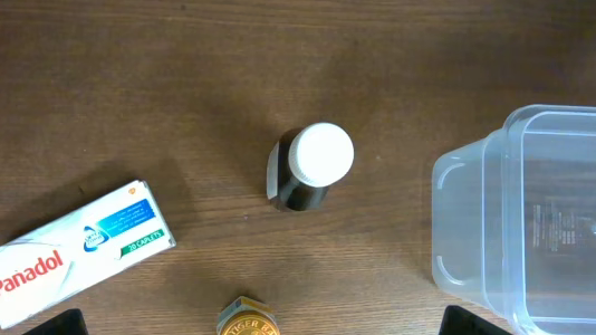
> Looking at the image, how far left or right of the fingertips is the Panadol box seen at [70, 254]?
left: 12.8 centimeters
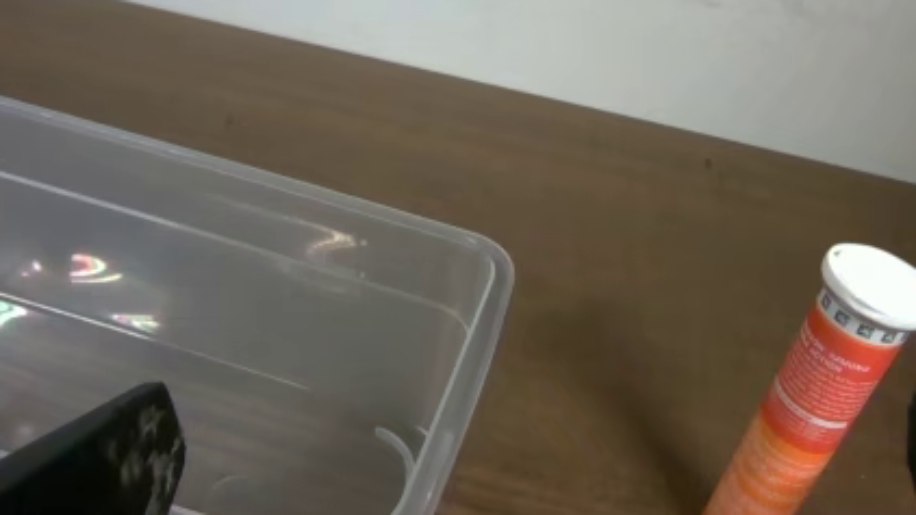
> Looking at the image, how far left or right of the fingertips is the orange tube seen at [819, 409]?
right: 9.5 centimeters
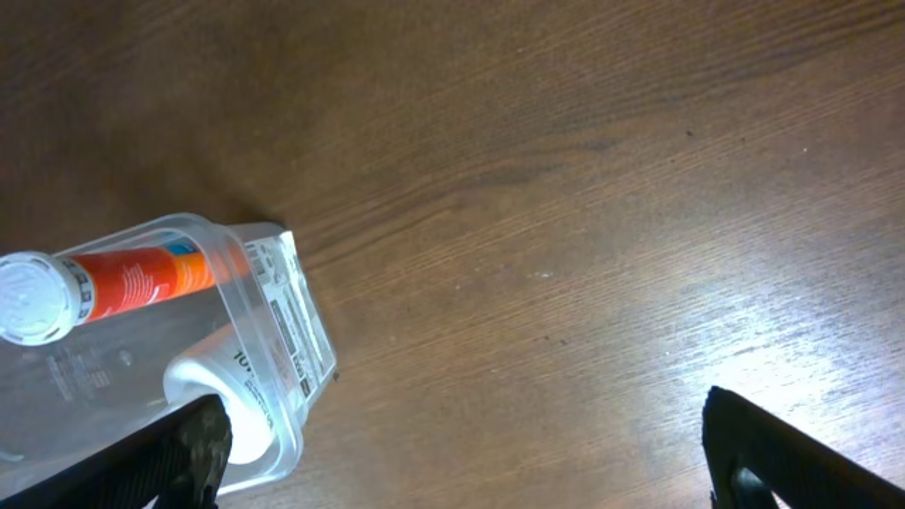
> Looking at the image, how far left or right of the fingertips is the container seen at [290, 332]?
left: 8.8 centimeters
